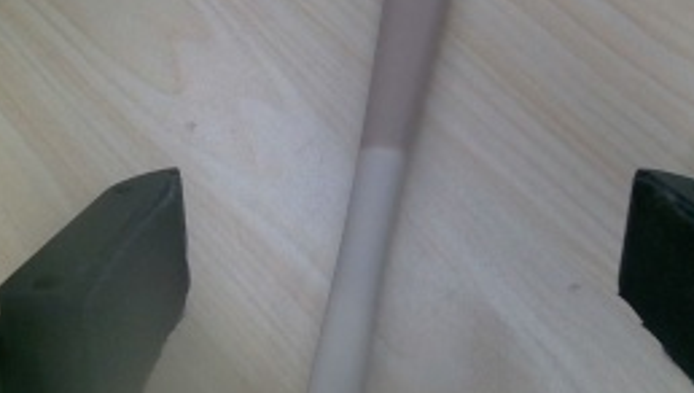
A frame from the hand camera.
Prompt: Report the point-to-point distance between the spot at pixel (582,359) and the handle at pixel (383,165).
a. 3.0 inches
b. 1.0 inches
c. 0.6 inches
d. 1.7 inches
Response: a. 3.0 inches

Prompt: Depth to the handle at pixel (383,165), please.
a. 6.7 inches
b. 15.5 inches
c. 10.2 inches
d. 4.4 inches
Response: a. 6.7 inches

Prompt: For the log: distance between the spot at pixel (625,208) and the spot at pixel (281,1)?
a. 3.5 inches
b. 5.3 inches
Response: b. 5.3 inches

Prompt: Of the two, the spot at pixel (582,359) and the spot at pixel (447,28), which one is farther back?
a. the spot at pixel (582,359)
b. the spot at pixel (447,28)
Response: b. the spot at pixel (447,28)

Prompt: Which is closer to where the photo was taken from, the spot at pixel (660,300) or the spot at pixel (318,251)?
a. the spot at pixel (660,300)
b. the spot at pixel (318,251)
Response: a. the spot at pixel (660,300)

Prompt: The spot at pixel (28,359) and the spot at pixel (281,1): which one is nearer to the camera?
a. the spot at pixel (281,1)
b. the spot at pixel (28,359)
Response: b. the spot at pixel (28,359)

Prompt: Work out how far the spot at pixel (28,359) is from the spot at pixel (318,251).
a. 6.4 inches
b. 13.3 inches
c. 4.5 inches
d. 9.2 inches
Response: c. 4.5 inches

